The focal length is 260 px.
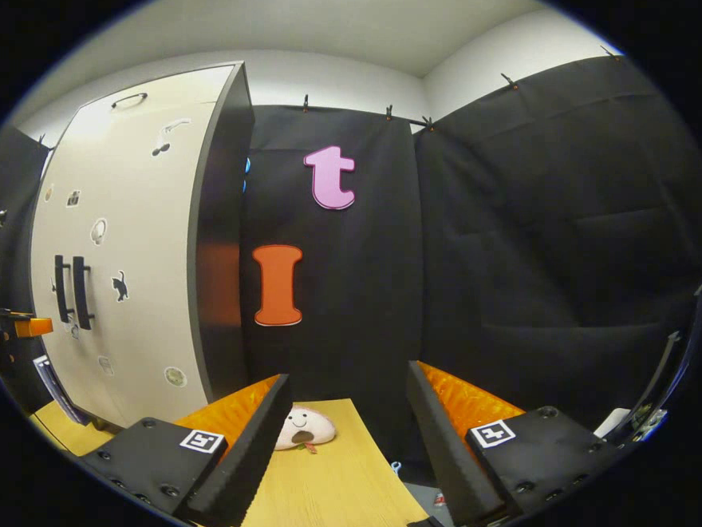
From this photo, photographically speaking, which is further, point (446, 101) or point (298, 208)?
point (446, 101)

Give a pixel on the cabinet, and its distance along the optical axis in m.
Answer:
(149, 233), 0.338 m

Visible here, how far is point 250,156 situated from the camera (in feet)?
2.83

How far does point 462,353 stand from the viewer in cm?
78.7

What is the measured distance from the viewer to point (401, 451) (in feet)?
2.86

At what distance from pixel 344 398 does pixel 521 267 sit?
81.3 centimetres

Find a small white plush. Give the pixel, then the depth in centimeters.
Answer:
(304, 429), 55.4 centimeters

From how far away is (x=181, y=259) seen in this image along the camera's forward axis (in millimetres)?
364

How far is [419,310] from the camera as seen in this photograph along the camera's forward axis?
92.8 cm

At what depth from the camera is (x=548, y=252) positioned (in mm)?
563

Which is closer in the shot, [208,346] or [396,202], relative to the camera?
[208,346]

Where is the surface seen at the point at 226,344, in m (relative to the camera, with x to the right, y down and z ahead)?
(-0.287, 0.215, 0.516)

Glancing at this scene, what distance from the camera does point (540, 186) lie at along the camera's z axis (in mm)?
568

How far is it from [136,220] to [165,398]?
1.267ft

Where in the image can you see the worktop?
(333, 489)

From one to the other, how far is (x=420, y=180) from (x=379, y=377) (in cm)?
91.9

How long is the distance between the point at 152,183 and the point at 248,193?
0.52 meters

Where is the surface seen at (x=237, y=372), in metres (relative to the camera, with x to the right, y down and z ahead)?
(-0.298, 0.328, 0.571)

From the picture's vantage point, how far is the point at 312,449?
1.797 ft

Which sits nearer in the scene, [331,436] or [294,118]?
[331,436]
